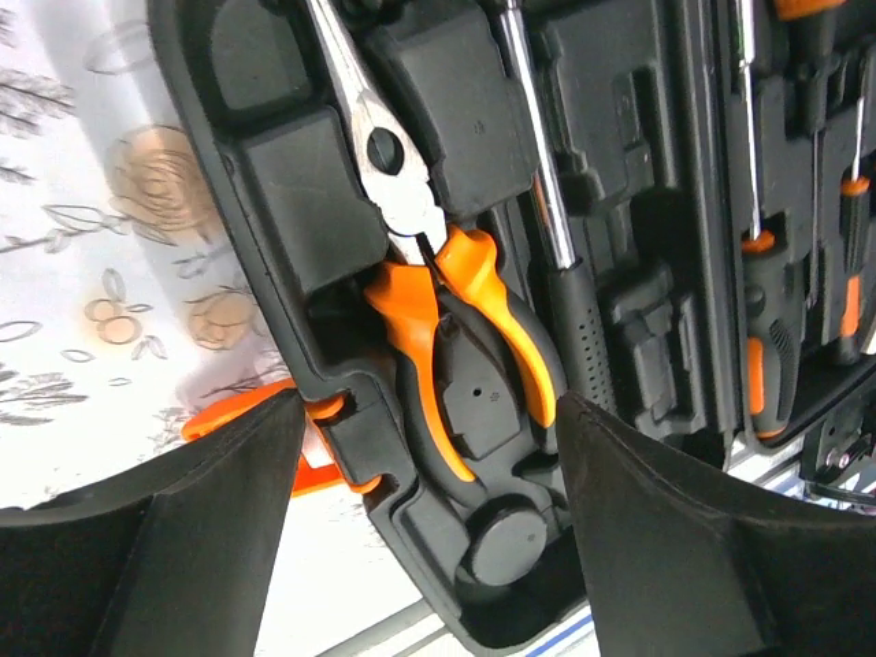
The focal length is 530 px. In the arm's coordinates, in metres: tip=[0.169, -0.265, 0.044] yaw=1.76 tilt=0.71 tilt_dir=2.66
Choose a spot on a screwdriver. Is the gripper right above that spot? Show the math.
Screwdriver: pixel (579, 336)
Where the gripper would land: (421, 396)
Offset right in the image ~ 0.058 m
Offset up in the image ~ 0.009 m
Image right, in the arm's axes = (cos(yaw), sin(yaw)) = (cos(1.76), sin(1.76)) = (-0.188, 0.982)
Image up, in the arm's axes = (-sin(yaw), cos(yaw)) = (-0.982, -0.188)
Move = offset right * image right + offset up * image up = 0.058 * (-0.188, 0.982) + 0.009 * (-0.982, -0.188) = (-0.020, 0.055) m
Goal = tip + move = (0.169, -0.265) + (-0.020, 0.055) = (0.149, -0.210) m
Length of the move = sqrt((-0.020)**2 + 0.055**2) = 0.059 m
Lined up (within 0.02 m)? 0.059 >= 0.02, so no
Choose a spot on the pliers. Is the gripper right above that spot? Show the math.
Pliers: pixel (393, 178)
Where the gripper would land: (421, 396)
Offset right in the image ~ -0.005 m
Offset up in the image ~ 0.060 m
Image right, in the arm's axes = (cos(yaw), sin(yaw)) = (cos(1.76), sin(1.76)) = (-0.188, 0.982)
Image up, in the arm's axes = (-sin(yaw), cos(yaw)) = (-0.982, -0.188)
Move = offset right * image right + offset up * image up = -0.005 * (-0.188, 0.982) + 0.060 * (-0.982, -0.188) = (-0.058, -0.016) m
Goal = tip + move = (0.169, -0.265) + (-0.058, -0.016) = (0.111, -0.281) m
Length of the move = sqrt((-0.058)**2 + (-0.016)**2) = 0.060 m
Lined up (within 0.02 m)? 0.060 >= 0.02, so no
